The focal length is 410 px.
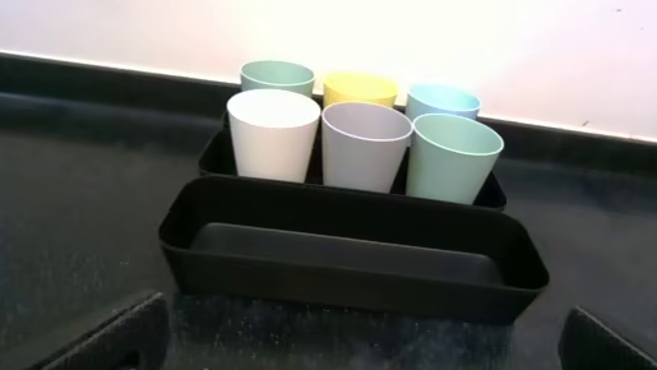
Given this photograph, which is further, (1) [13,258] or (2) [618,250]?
(2) [618,250]

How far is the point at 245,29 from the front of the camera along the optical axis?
489 mm

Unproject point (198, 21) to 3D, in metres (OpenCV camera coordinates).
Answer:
(-0.149, -0.189, 0.485)

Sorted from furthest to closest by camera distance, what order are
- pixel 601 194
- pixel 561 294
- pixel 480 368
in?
1. pixel 601 194
2. pixel 561 294
3. pixel 480 368

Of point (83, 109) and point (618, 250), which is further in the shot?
point (83, 109)

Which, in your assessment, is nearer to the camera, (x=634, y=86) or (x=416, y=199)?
(x=416, y=199)

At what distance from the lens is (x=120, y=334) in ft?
0.263

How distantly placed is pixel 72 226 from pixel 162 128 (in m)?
0.195

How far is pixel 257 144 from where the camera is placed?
33.4 centimetres

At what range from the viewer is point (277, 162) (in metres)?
0.345

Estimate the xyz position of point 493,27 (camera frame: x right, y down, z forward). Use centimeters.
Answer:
(18.8, -18.0, 46.8)

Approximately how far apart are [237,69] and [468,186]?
1.042ft

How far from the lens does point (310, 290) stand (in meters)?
0.280

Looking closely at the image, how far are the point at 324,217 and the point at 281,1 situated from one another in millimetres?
273

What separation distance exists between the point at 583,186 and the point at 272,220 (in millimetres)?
383

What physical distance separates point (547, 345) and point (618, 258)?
154 mm

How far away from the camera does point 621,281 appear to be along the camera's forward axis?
34.1 centimetres

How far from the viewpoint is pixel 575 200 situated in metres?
0.453

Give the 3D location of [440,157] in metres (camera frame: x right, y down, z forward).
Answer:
(0.090, -0.022, 0.328)

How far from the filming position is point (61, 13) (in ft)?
1.623

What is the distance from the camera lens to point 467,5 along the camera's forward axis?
1.508 ft

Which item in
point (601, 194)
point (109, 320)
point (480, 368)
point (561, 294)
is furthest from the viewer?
point (601, 194)

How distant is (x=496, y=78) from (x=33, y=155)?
0.512 meters
